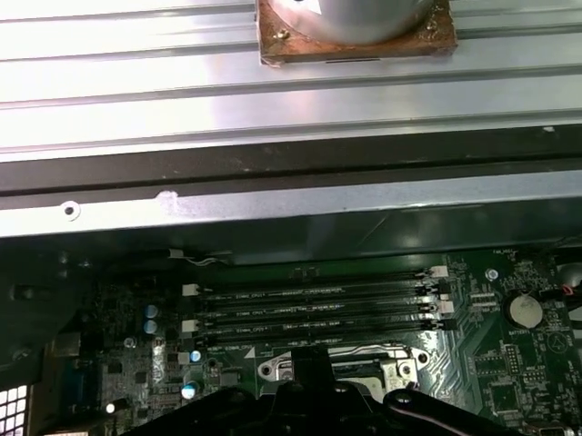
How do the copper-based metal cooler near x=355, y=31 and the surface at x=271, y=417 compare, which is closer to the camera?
The surface at x=271, y=417.
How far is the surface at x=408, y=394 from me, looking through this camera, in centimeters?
10.8 cm.
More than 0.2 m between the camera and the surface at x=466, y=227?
No.
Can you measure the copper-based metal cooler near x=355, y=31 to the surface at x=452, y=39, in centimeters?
7.9 cm.
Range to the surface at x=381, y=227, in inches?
6.3 in.
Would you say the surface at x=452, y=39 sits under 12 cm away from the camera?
No.
